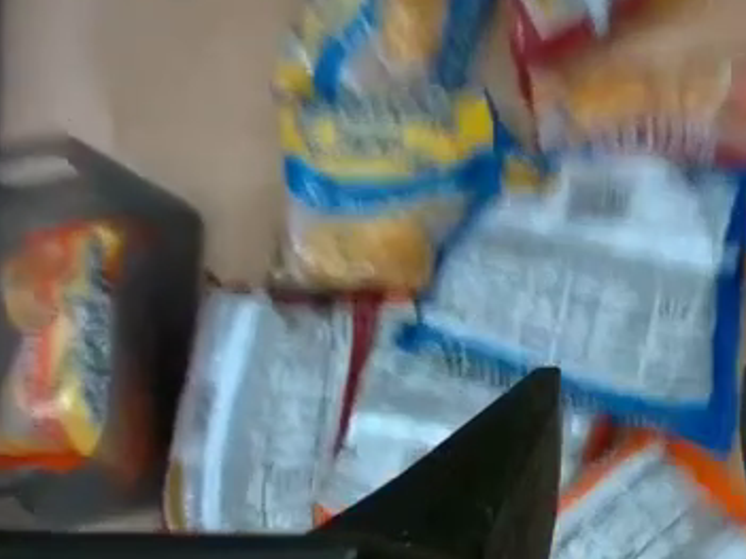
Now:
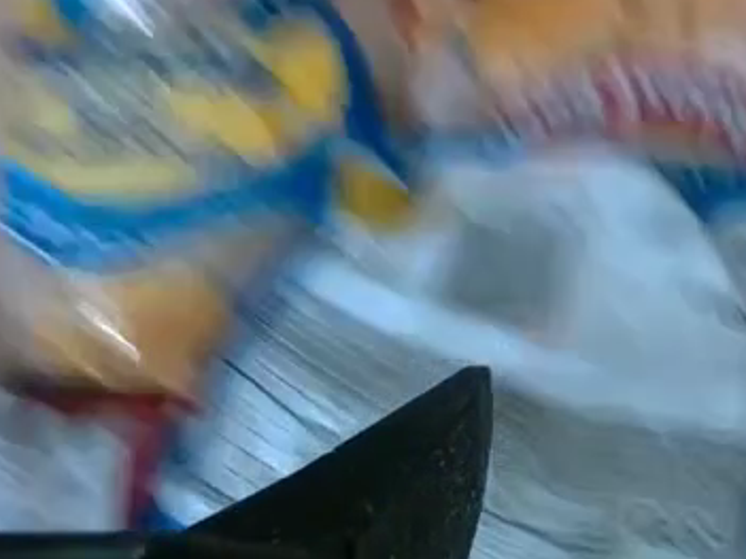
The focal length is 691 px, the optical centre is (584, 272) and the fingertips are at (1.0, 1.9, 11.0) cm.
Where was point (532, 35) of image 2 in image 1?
[602, 104]
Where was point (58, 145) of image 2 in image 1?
[328, 151]
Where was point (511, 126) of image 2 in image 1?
[594, 150]
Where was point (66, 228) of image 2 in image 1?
[332, 195]
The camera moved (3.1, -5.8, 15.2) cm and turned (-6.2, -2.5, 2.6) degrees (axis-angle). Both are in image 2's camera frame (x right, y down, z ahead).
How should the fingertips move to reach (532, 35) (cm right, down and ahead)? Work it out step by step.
Match in image 1: (602, 104)
Lens distortion: small
Without the rotation = (602, 104) rotated by (6.2, 2.5, -2.6) degrees = (624, 21)
Shift in x = 624 − 532 = 92 px
Pixels from centre = 624 − 584 = 40 px
Depth = (focal length × move right − pixels from centre × move ahead) / shift = (691 × 3.1 − 40 × 15.2) / 92 = (2142.1 − 608) / 92 = 1534.1 / 92 = 16.7 cm
Right of the camera = (x − centre x) × depth / focal length = (532 − 584) × 16.7 / 691 = -1.3 cm
Down from the camera = (y − centre y) × depth / focal length = (35 − 272) × 16.7 / 691 = -5.7 cm
Offset = (right, down, depth) − fingertips = (-1.3, -5.7, 16.7) − (1.0, 1.9, 11.0) = (-2.3, -7.6, 5.7) cm
Would closing now pinch that exact spot? no
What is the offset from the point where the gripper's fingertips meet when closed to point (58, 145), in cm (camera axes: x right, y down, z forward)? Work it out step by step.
Match in image 1: (328, 151)
Lens distortion: small
Without the rotation = (328, 151) rotated by (6.2, 2.5, -2.6) degrees = (349, 86)
Shift in x = 349 − 58 = 291 px
Pixels from centre = 349 − 584 = -235 px
Depth = (focal length × move right − pixels from centre × move ahead) / shift = (691 × 3.1 − (-235) × 15.2) / 291 = (2142.1 − (-3572)) / 291 = 5714.1 / 291 = 19.6 cm
Right of the camera ≈ -15.1 cm
Down from the camera ≈ -3.7 cm
Offset = (right, down, depth) − fingertips = (-15.1, -3.7, 19.6) − (1.0, 1.9, 11.0) = (-16.1, -5.6, 8.6) cm
Would closing now pinch that exact spot? no
